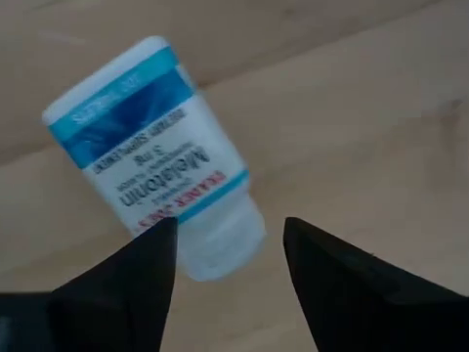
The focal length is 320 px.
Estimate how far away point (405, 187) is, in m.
0.17
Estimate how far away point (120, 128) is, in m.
0.10
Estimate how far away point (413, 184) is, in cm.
16.8
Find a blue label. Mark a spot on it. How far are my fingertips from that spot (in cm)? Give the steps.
Where the fingertips would meet: at (233, 234), depth ≈ 11.0 cm
Blue label: at (151, 157), depth ≈ 10.9 cm
Forward = object depth - fingertip depth = 10.9 - 11.0 = -0.1 cm
Right of the fingertips ≈ -2.8 cm
Down from the fingertips ≈ -2.6 cm
Distance = sqrt(forward^2 + right^2 + down^2) = sqrt((-0.1)^2 + (-2.8)^2 + (-2.6)^2) = 3.8 cm
